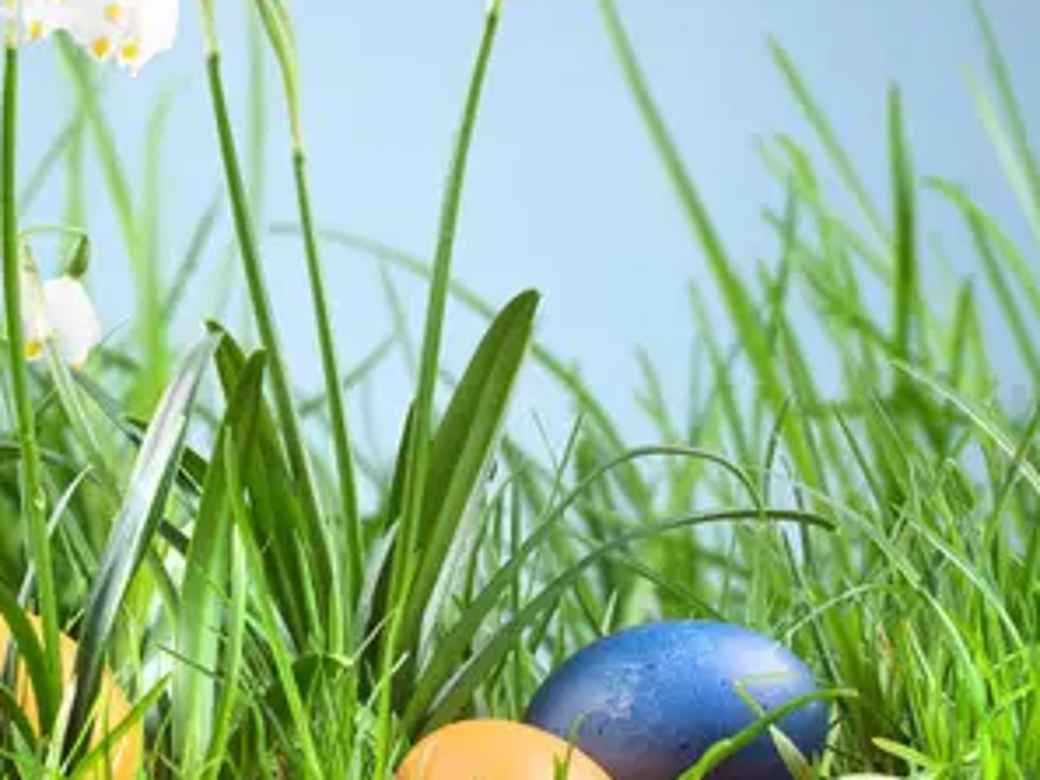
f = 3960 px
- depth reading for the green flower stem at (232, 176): 76.5 cm
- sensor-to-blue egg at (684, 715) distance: 77.0 cm
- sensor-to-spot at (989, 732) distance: 72.5 cm
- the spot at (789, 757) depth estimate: 76.3 cm
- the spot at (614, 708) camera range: 77.5 cm
